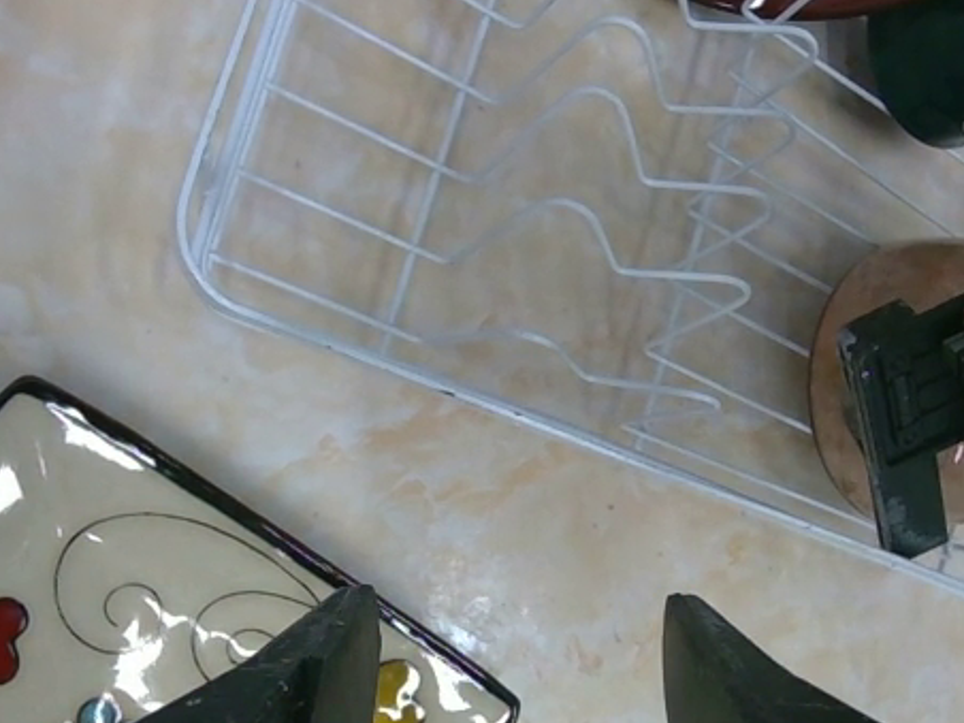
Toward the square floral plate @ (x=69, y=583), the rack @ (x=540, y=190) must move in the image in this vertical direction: down.
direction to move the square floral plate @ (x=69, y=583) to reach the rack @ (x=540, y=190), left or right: right
